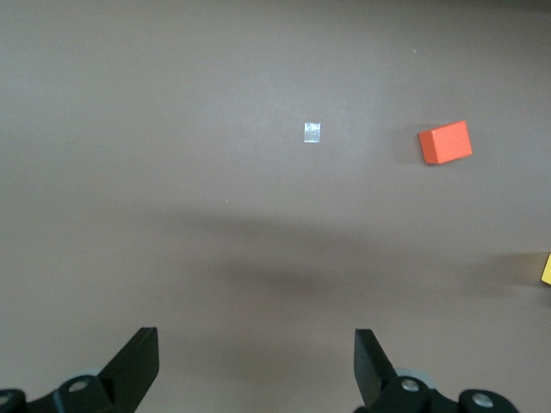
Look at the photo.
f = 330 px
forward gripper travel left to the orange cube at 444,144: 12.5 inches
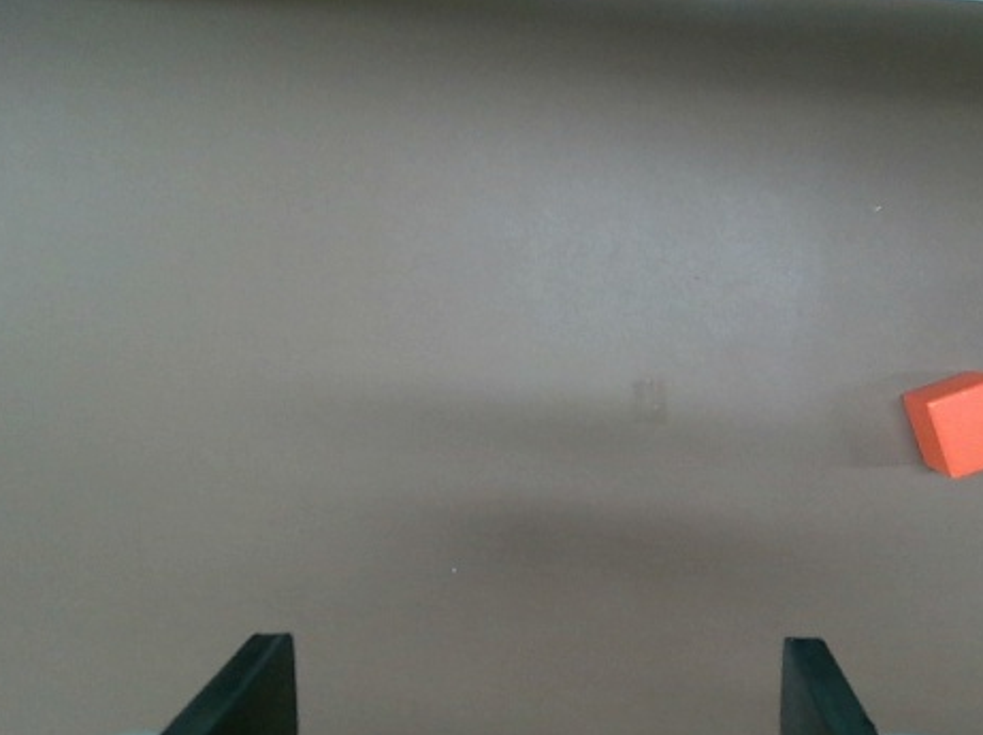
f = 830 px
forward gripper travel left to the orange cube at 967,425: 12.8 inches
